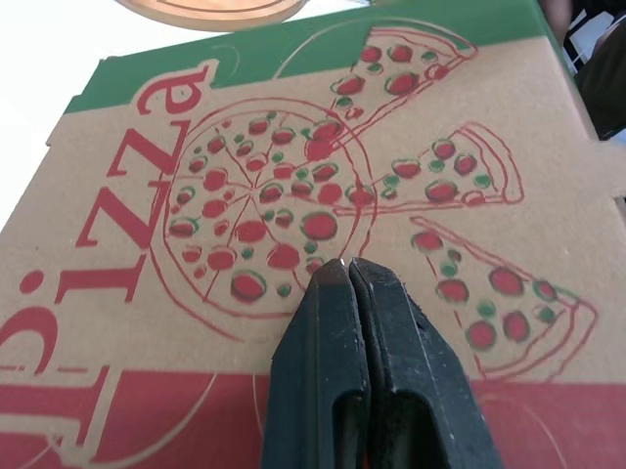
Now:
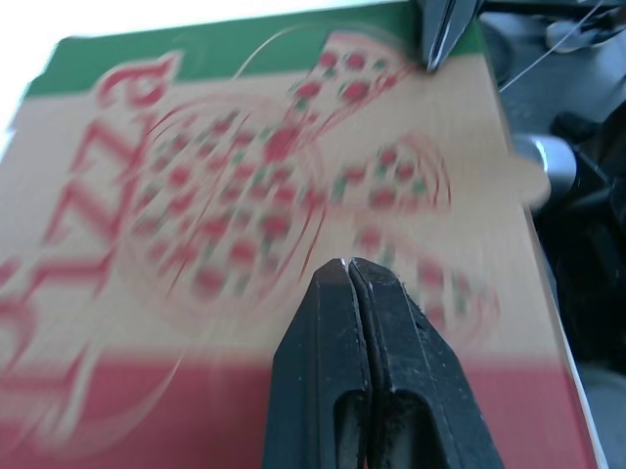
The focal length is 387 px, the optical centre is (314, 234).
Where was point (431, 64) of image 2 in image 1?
moved
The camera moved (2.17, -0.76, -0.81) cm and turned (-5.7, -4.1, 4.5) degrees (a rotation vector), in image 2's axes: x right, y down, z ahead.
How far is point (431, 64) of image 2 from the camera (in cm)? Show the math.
Match in image 1: it moved, so can't triangulate
Depth ≈ 14.9 cm
